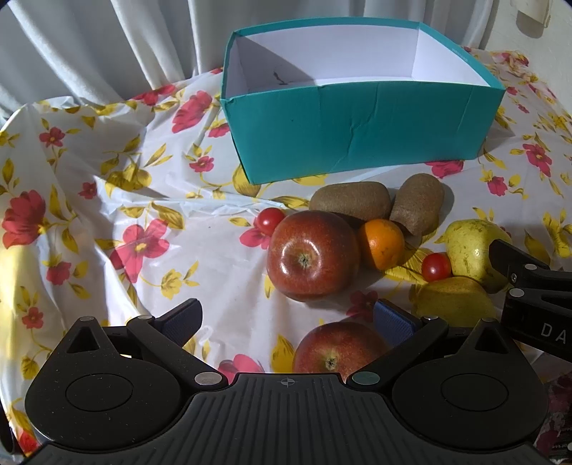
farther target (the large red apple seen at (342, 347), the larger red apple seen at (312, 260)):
The larger red apple.
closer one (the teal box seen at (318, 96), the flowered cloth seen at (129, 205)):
The teal box.
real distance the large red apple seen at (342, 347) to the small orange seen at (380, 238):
8.8 centimetres.
